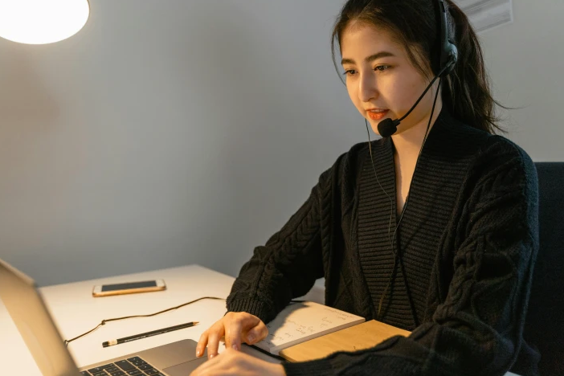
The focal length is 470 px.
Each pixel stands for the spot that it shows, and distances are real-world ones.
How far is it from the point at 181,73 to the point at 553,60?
3.34ft

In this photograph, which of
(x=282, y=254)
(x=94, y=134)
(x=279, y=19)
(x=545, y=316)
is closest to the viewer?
(x=545, y=316)

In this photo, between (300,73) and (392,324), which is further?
(300,73)

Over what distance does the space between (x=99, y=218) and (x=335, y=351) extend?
2.88 ft

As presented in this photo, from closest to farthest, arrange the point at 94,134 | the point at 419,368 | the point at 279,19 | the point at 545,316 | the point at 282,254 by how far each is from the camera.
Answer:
the point at 419,368 → the point at 545,316 → the point at 282,254 → the point at 94,134 → the point at 279,19

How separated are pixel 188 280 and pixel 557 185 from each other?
83cm

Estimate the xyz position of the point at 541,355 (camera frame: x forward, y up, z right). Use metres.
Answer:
(0.79, -0.28, 0.43)

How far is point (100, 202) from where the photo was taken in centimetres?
126

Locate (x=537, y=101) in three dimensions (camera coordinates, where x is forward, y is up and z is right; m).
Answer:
(1.28, 0.24, 0.70)

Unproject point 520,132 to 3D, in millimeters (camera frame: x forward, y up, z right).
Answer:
(1333, 156, 676)

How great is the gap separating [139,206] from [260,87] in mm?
545

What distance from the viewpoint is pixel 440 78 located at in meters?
0.84

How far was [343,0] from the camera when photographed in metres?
1.72

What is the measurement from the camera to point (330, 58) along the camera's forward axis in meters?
1.70

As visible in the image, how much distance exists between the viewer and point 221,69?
1.43m

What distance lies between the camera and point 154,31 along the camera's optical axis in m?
1.31

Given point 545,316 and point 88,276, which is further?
point 88,276

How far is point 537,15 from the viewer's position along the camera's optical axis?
126cm

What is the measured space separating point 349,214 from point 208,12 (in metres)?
0.82

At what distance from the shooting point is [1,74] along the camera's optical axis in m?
1.12

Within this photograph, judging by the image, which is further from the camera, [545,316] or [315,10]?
[315,10]

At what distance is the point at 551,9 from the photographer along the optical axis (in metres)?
1.23

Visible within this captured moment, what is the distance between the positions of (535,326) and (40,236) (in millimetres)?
1121
